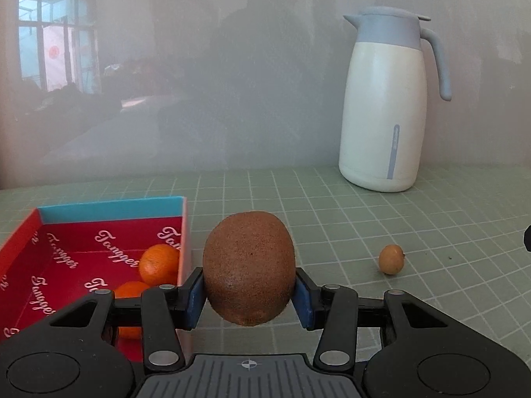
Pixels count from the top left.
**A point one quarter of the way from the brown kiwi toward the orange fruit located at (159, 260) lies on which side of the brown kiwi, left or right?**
Left.

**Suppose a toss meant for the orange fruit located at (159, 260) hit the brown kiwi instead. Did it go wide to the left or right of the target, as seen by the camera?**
Right.

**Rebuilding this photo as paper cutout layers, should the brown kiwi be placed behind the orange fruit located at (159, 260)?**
No.

